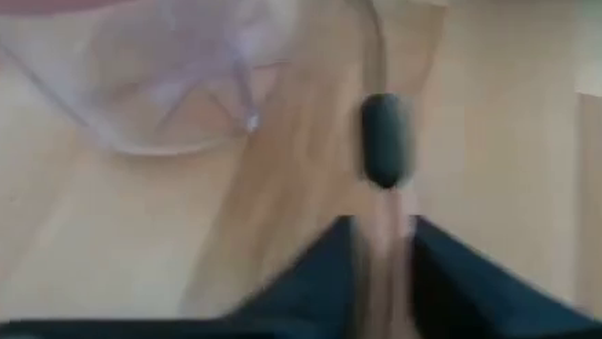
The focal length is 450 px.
The bead at (380, 142) and the spot at pixel (456, 233) are 33 mm apart.
The spot at pixel (342, 206) and the spot at pixel (335, 217) are 4 mm apart.
Comparing the spot at pixel (599, 87) with the bead at (380, 142), the object at greater depth is the spot at pixel (599, 87).
The distance of the spot at pixel (458, 152) from the spot at pixel (420, 164) is about 13 mm.
